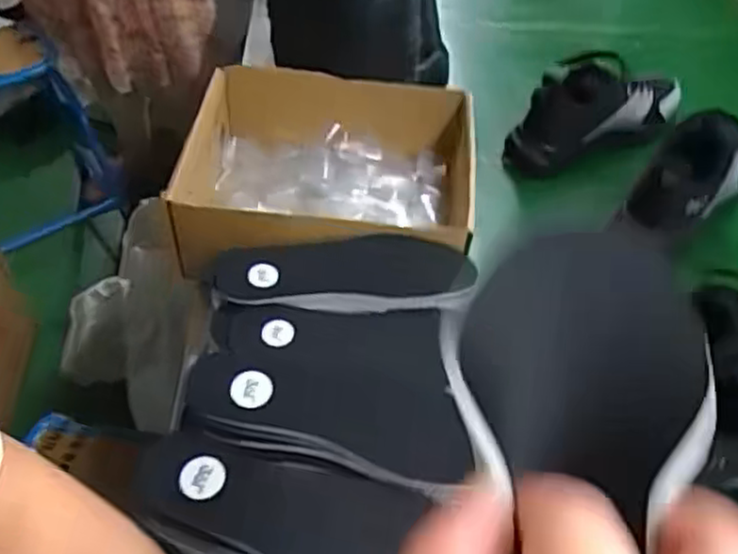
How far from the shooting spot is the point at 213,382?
0.479 metres

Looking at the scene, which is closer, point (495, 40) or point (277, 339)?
point (277, 339)

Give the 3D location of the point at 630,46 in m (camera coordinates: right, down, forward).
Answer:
(0.384, -0.340, 1.063)

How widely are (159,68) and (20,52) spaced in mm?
237

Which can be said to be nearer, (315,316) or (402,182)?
(315,316)

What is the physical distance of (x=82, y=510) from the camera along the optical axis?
328 millimetres

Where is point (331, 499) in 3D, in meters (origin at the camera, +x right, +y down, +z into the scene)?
(-0.026, 0.154, 0.490)

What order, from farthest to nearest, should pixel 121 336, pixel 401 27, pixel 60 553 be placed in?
pixel 121 336 → pixel 401 27 → pixel 60 553

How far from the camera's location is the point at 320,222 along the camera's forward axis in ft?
1.915

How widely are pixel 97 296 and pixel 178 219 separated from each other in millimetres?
630

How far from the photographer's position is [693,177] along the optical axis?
0.683 meters

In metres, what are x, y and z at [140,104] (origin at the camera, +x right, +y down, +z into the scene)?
(-0.542, -0.411, 1.669)

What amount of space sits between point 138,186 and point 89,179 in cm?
13.4

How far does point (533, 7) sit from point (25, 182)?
1273 mm

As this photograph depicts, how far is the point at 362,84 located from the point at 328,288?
0.877 feet

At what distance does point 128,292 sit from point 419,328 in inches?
28.30

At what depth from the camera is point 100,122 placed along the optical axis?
169.8 centimetres

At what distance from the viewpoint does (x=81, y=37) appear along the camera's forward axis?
128.2 cm

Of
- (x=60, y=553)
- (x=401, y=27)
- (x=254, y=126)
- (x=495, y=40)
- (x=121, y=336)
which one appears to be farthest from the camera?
(x=121, y=336)

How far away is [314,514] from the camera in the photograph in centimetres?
48.9

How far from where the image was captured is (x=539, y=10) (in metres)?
1.121

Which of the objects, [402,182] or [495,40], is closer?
[402,182]

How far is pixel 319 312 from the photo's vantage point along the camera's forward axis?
0.539 m
